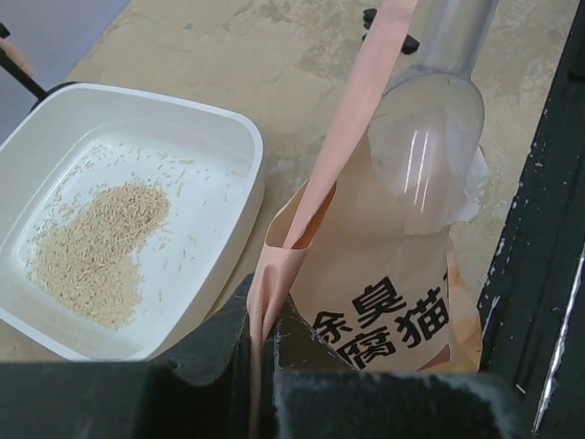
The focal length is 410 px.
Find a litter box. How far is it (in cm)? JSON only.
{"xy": [91, 135], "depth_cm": 57.1}
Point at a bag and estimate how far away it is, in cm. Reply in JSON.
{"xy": [378, 289], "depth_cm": 16.3}
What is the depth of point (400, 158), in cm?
16.9
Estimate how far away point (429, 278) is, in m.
0.173
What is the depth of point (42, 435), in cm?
3.0
